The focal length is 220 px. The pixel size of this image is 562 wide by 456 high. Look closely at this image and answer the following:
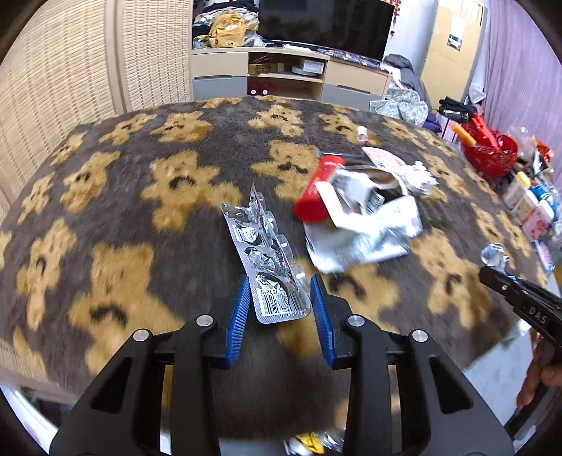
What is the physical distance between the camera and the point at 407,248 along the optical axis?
0.622ft

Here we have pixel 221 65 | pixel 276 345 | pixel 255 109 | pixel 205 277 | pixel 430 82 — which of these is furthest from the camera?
pixel 430 82

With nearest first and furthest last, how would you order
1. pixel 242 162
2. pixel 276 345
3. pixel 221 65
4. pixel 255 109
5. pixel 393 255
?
pixel 276 345, pixel 393 255, pixel 242 162, pixel 255 109, pixel 221 65

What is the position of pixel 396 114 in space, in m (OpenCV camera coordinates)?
(0.829, -0.806, 1.260)

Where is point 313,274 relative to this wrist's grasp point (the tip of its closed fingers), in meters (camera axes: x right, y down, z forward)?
(0.025, 0.003, 0.036)

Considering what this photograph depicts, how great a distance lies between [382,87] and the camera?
3.958 ft

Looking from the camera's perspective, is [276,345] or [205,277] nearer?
[276,345]

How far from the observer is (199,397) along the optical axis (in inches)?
1.63

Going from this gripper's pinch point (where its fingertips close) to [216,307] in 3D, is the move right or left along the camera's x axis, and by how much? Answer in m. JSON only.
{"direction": "left", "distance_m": 0.028}

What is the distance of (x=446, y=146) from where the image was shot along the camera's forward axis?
17.25 inches

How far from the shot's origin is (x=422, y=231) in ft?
0.688

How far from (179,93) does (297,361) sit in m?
1.034

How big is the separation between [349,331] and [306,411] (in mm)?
85

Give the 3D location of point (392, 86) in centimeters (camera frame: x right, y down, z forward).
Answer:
(86.7, -109.5, 127.3)

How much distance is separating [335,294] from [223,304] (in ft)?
0.319

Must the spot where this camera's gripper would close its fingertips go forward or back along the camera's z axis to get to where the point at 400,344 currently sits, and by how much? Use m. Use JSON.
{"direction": "back", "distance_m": 0.066}

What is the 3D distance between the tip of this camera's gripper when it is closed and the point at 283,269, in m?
0.014

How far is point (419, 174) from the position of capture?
0.708ft

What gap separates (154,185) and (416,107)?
171.7 cm

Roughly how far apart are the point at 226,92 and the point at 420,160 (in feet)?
4.405

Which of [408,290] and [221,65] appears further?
[221,65]

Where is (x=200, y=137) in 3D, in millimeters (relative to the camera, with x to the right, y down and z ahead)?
(-120, -131, 286)

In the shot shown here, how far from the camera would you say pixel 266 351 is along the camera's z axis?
0.125 meters

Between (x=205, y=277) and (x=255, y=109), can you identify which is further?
(x=255, y=109)

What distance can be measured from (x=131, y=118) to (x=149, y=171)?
0.255 m

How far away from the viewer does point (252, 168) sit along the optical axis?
0.801ft

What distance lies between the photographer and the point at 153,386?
0.158ft
